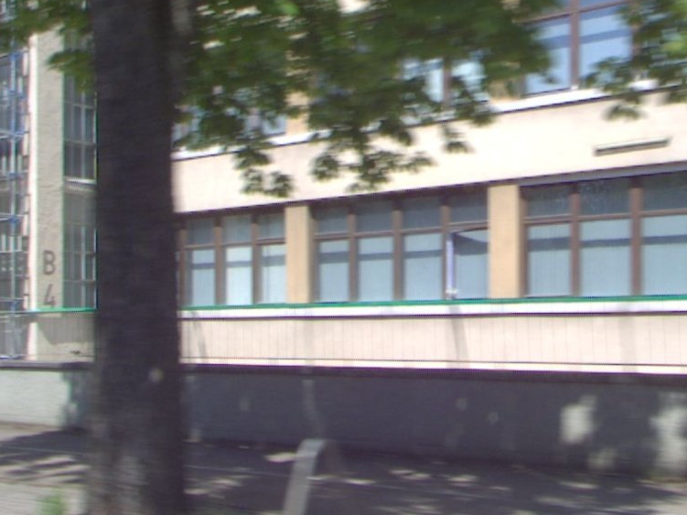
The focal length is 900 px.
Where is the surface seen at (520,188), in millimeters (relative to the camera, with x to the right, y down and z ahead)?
(3841, -1431, 19342)

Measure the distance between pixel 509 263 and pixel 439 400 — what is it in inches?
396

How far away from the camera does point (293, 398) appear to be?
10869mm

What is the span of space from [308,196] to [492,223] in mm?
5214

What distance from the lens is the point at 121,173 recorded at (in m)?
6.42

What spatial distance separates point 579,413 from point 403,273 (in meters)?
13.0

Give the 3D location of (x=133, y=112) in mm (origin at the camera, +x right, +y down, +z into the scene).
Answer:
(-1438, -959, 6482)

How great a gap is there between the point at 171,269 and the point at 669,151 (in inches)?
523

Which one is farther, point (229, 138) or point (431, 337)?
point (431, 337)

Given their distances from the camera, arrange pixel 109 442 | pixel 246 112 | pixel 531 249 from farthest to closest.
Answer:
pixel 531 249, pixel 246 112, pixel 109 442

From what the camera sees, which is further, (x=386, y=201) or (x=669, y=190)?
(x=386, y=201)

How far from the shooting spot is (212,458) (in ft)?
33.5

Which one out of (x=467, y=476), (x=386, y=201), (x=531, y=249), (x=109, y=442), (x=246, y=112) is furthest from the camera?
(x=386, y=201)

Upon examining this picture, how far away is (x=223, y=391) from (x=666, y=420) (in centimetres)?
571

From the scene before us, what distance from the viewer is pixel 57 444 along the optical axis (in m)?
11.7

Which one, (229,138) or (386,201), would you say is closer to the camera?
(229,138)

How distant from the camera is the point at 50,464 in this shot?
32.8 feet

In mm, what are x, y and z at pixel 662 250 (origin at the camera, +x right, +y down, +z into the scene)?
(6462, -155, 17668)

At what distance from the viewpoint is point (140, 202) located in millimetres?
6414

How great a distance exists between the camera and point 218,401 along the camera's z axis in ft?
38.1

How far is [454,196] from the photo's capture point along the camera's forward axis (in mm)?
20422

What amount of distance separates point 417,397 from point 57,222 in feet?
54.9

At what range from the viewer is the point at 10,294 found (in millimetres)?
24605
